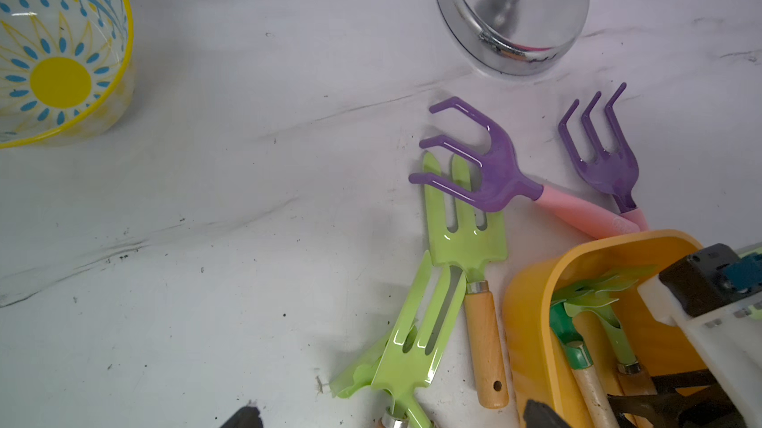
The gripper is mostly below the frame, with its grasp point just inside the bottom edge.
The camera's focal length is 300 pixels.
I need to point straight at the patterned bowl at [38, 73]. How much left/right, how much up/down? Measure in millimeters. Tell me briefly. About 211 mm to the left and 94 mm up.
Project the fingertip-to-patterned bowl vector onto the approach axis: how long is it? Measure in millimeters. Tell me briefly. The patterned bowl: 145 mm.
